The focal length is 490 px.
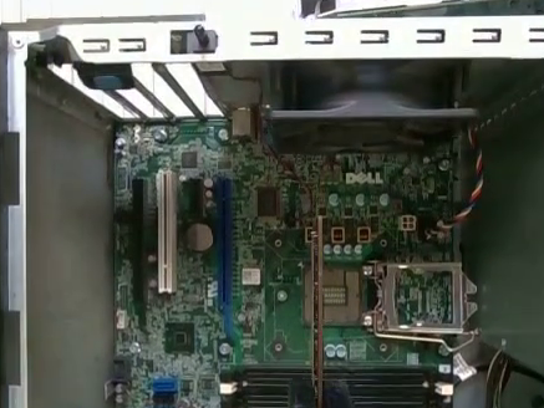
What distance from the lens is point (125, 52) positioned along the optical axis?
0.20 m

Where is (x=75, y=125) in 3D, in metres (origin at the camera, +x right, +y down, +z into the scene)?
(-0.123, -0.049, 0.315)

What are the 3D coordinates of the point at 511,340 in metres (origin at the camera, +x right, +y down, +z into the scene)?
(0.133, 0.076, 0.264)

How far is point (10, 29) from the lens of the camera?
0.22m

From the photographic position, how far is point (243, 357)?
0.35m

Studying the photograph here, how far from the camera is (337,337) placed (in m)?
0.34

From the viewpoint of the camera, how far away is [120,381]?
342 millimetres

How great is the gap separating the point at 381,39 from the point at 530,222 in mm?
123

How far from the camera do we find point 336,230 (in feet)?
1.13

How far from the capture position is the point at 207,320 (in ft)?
1.15

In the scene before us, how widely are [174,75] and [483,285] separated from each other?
0.23 m

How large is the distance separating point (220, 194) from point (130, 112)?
0.08 meters

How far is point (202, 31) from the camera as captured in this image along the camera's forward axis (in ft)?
0.66

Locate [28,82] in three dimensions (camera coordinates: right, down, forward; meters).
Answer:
(-0.106, -0.052, 0.219)

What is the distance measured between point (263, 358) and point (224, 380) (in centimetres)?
3.2

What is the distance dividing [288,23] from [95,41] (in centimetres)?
7.9

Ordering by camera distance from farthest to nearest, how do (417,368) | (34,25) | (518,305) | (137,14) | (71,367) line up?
(137,14), (417,368), (71,367), (518,305), (34,25)

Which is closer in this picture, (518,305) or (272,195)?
(518,305)

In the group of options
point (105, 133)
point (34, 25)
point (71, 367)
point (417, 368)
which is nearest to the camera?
point (34, 25)

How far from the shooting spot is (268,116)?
0.22 metres

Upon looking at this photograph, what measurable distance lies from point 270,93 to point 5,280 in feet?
0.46

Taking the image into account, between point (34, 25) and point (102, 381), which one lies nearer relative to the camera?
point (34, 25)

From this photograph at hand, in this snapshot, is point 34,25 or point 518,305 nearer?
point 34,25
